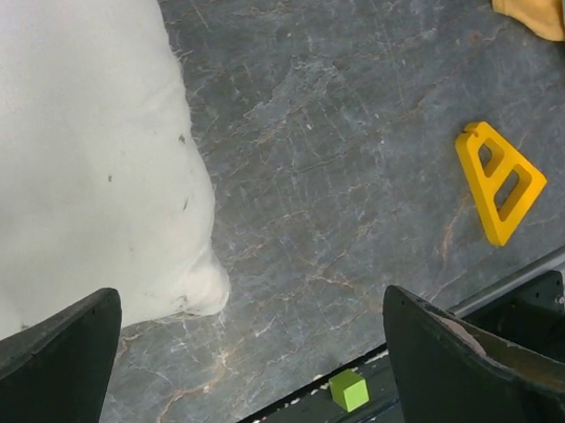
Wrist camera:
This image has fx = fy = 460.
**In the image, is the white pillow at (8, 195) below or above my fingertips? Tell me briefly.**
In the image, the white pillow at (8, 195) is above the fingertips.

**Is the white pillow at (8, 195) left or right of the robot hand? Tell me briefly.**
The white pillow is positioned to the gripper's left.

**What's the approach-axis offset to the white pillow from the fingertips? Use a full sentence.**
Measured along the approach axis, the fingertips are short of the white pillow by 3.2 centimeters.

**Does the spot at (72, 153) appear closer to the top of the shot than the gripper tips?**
Yes.

